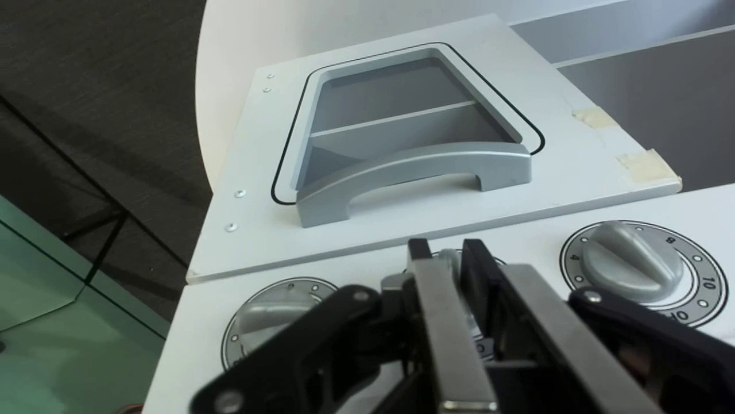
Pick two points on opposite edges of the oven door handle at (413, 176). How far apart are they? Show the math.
Real size: about 11.9 cm
Edge pixels: (297, 200), (528, 154)
Size in the image = sqrt((528 - 297)^2 + (200 - 154)^2) = 236 px
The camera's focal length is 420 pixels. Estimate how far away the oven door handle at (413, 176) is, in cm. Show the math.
Depth = focal length * real size / size in the image = 420 * 11.9 / 236 = 21.2 cm
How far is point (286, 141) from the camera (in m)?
0.305
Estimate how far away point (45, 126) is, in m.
1.265
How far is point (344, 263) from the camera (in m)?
0.204
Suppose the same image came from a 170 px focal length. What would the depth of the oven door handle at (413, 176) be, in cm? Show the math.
Depth = focal length * real size / size in the image = 170 * 11.9 / 236 = 8.6 cm
